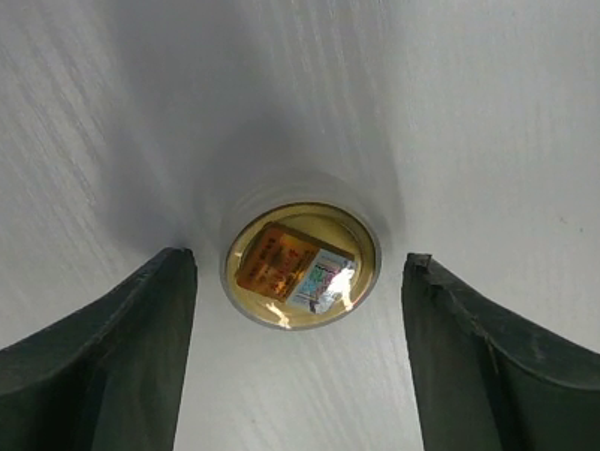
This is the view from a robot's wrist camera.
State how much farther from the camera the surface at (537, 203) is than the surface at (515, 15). 3 cm
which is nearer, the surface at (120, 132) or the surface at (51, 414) the surface at (51, 414)
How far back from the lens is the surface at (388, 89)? 13 cm
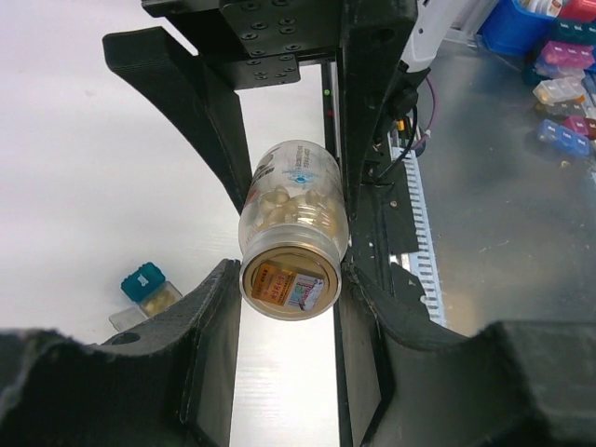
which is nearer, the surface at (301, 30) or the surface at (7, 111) the surface at (301, 30)
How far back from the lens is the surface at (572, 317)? 50 cm
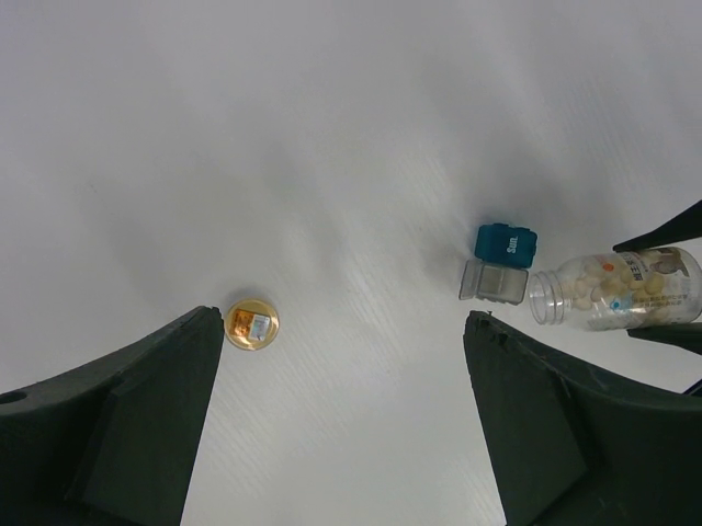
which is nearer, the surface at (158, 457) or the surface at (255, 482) the surface at (158, 457)
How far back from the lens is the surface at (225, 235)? 31 cm
